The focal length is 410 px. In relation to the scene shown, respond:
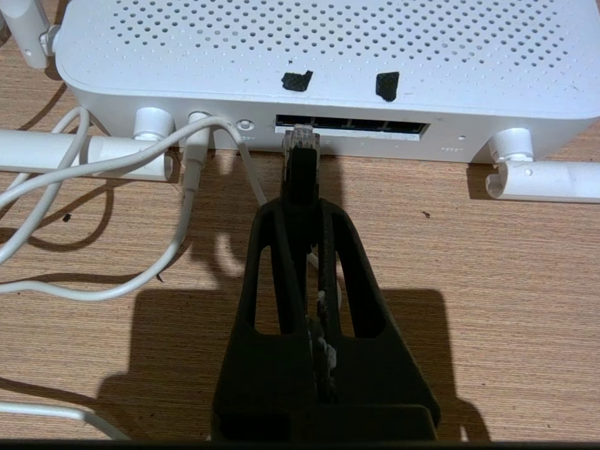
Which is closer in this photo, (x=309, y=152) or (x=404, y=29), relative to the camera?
(x=309, y=152)

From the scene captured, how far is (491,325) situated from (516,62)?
0.320 ft

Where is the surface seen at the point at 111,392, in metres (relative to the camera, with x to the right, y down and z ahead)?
(-0.065, 0.058, 0.133)

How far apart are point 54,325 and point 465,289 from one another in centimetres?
15.7

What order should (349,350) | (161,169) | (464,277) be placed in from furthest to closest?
(464,277) > (161,169) > (349,350)

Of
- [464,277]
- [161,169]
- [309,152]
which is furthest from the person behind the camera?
[464,277]

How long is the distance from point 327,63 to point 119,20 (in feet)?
0.262

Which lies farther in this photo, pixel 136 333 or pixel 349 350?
pixel 136 333

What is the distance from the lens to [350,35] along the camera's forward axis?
0.150 m

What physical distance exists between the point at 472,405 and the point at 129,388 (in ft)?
0.396

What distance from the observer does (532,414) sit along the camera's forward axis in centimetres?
14.9

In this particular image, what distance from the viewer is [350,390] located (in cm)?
7.3

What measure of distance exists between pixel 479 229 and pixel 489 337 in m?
0.044

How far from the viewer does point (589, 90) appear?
5.92 inches

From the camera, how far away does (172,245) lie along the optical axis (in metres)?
0.140

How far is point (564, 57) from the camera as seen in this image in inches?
6.03

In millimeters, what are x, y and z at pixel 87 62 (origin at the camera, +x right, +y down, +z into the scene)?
(-78, -59, 140)

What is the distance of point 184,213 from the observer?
14.1 cm

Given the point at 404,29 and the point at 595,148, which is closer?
the point at 404,29

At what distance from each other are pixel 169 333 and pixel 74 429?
1.71 inches

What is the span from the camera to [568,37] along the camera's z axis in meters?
0.157

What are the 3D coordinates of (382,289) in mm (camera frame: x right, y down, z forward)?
(31, 25, 159)

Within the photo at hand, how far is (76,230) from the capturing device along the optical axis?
0.153 metres
